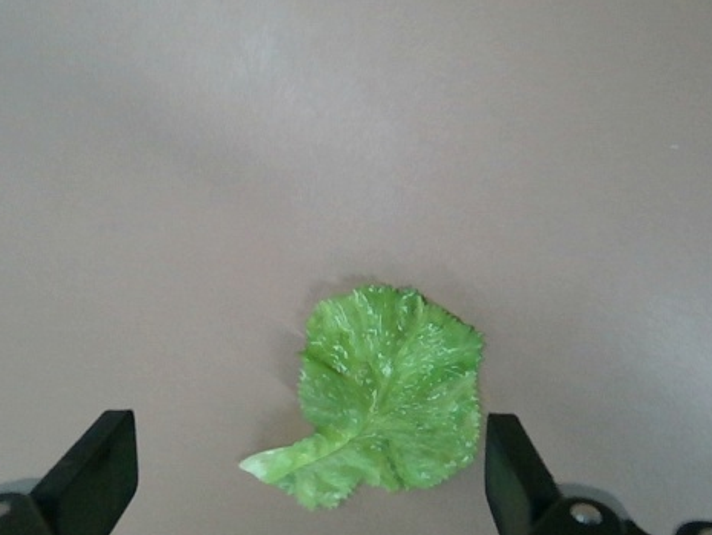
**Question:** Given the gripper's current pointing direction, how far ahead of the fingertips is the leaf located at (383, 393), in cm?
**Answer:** Around 19.3 centimetres forward.

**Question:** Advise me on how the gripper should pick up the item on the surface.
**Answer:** Close the fingers gently around the middle of the leaf, using light force so it doesn't get crushed or torn.

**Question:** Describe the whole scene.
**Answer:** A single green, crinkled lettuce-like leaf with a pale stem end lies on a plain, greyish-beige surface. Two black gripper fingers reach in from the bottom left and bottom right corners. The rest of the surface is empty, with soft light reflecting off it.

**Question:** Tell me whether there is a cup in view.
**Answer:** No, there isn't.

